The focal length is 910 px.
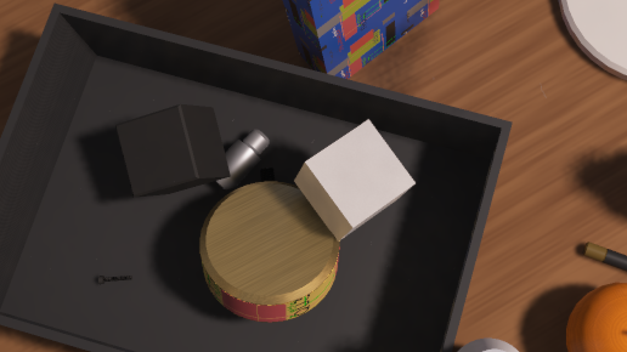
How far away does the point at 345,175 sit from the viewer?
0.519 m

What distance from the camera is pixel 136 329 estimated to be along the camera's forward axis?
1.997ft

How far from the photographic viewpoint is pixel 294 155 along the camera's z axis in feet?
2.059

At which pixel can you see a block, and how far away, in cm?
[352,180], 51.9 cm

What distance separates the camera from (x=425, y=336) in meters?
0.587

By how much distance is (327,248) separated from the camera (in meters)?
0.551

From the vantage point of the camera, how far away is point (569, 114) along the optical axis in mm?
618

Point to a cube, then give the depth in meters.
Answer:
(173, 149), 0.567 meters

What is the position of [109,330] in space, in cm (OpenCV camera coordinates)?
(-13.4, 10.3, 61.0)

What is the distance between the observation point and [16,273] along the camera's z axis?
62.7 cm

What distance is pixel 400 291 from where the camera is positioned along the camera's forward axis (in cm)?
59.7

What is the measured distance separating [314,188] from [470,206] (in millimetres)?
129

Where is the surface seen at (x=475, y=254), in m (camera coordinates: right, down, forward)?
(0.095, 0.046, 0.526)
